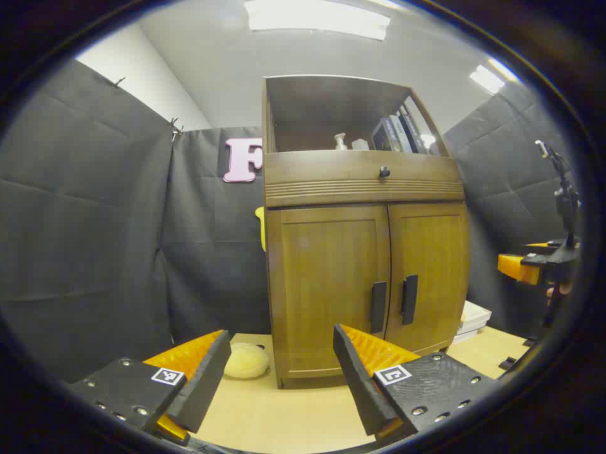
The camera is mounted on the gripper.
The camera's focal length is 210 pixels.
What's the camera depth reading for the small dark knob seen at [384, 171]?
I'd say 18.1 inches.
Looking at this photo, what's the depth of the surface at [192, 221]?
Close to 41.7 inches.
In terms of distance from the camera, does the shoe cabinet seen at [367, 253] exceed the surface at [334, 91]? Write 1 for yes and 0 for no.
0
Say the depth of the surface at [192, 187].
The camera is 43.3 inches from the surface at [192, 187].
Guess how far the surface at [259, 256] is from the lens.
I'd say 42.9 inches.
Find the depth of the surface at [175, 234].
That's 40.4 inches.
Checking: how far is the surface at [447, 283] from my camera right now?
I'd say 17.4 inches.
